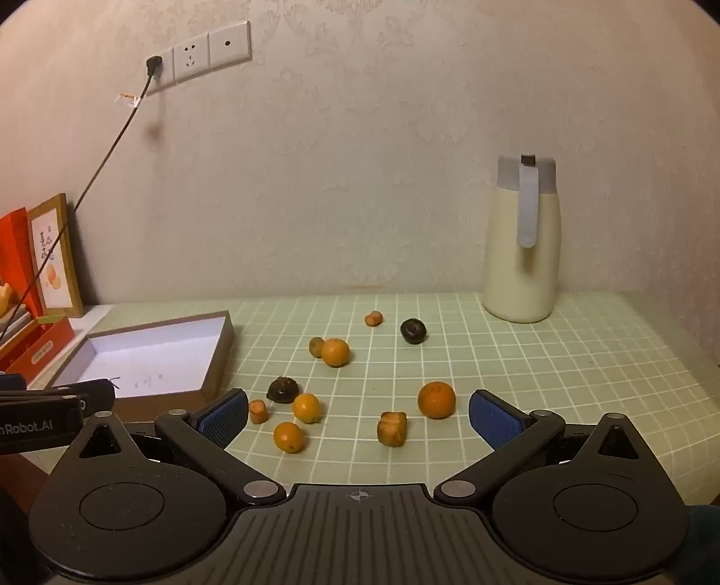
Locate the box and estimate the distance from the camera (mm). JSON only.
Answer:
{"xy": [219, 356], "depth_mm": 457}

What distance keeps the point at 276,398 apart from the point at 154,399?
0.527 ft

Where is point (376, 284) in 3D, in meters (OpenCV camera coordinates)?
(0.034, -0.052, 0.670)

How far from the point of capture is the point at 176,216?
0.64 m

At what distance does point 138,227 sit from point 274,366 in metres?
0.52

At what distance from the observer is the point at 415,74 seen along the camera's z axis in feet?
1.56

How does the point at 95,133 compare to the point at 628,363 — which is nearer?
the point at 628,363

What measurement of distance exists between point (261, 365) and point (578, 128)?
0.70m

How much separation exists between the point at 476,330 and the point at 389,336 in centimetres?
14.1

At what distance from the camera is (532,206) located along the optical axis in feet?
1.30

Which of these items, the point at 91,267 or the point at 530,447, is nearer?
the point at 530,447

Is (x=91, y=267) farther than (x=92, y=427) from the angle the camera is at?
Yes

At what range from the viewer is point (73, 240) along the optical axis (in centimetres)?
68.6

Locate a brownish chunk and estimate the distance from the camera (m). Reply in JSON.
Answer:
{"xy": [391, 428], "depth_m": 0.324}

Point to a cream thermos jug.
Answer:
[523,252]

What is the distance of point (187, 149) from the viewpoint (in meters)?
0.57

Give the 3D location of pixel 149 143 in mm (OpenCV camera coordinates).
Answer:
(-457, -363, 562)

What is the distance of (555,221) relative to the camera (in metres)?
0.44

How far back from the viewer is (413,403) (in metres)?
0.39

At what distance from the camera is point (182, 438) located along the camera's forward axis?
72mm
